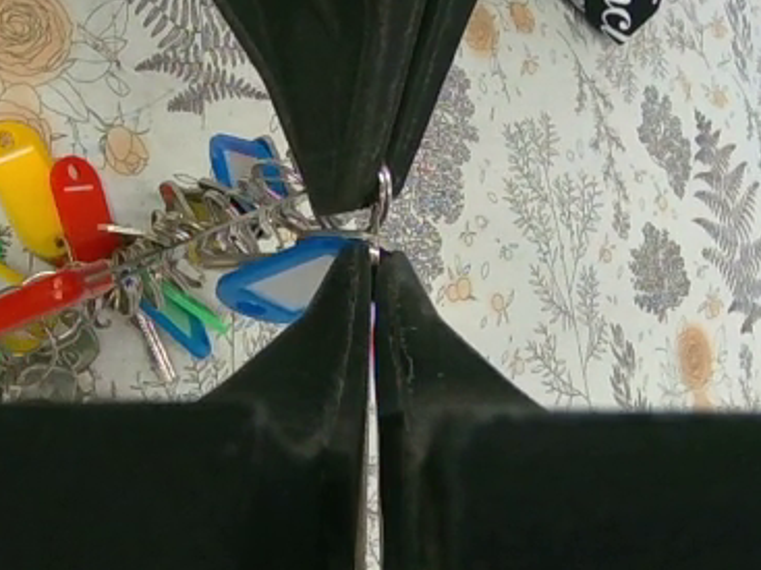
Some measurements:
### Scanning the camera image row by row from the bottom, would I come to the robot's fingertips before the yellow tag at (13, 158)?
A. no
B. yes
B

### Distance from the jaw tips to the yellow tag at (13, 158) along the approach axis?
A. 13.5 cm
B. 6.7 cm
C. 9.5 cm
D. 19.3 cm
C

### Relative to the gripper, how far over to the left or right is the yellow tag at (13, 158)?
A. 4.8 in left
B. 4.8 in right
A

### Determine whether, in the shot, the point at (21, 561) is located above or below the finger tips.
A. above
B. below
B

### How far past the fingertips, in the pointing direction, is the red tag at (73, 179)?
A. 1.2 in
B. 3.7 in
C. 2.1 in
B

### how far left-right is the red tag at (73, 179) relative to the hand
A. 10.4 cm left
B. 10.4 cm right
A

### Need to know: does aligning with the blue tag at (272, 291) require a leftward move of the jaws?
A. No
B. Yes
B

